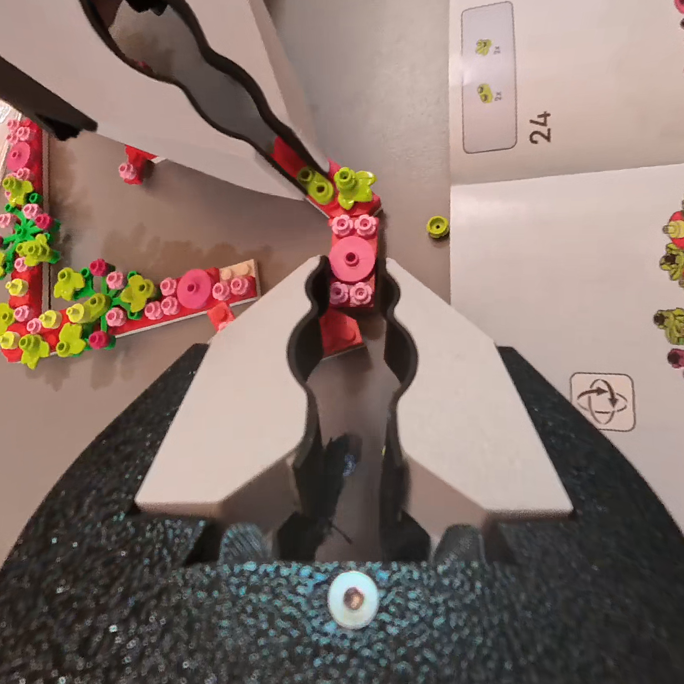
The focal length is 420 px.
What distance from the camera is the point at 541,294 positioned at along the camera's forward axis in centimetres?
13.3

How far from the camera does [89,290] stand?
0.18 meters

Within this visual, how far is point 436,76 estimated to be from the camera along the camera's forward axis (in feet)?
0.50

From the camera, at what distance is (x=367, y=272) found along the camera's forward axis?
14.1 centimetres

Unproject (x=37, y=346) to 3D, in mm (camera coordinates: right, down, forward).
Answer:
(-134, 0, 189)

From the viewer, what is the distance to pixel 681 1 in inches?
4.84

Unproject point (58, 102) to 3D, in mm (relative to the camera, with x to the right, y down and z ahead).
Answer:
(-76, -65, 110)

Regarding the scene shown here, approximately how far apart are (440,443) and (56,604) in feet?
0.19

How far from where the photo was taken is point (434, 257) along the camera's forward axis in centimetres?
14.7

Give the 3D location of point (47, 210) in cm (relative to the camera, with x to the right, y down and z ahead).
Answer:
(-15.0, -6.9, 21.3)

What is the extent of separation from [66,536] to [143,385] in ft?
0.43

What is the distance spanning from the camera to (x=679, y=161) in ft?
0.40

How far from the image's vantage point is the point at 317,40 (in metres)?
0.17

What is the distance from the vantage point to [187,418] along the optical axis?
0.08 meters
